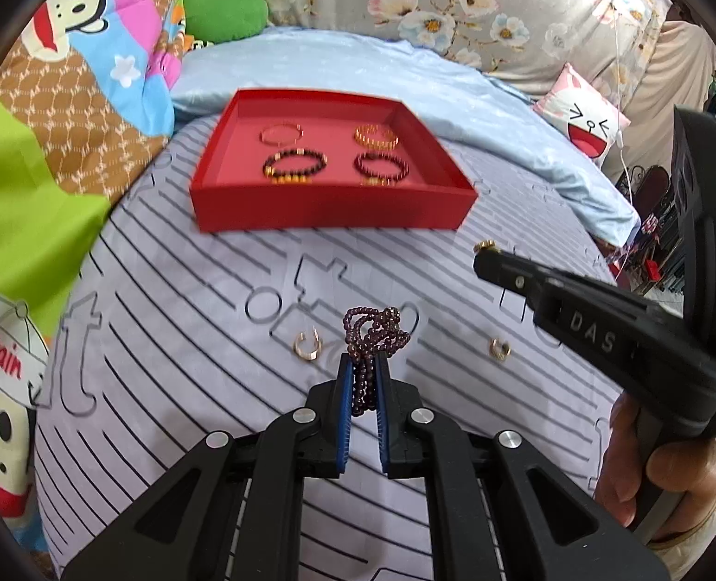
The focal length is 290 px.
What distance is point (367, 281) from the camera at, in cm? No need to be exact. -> 21 cm
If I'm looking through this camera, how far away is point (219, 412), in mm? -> 141 mm
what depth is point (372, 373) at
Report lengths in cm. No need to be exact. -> 12 cm
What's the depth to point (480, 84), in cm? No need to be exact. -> 77 cm
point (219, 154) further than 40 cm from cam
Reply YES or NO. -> NO
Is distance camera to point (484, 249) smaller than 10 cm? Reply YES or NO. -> NO
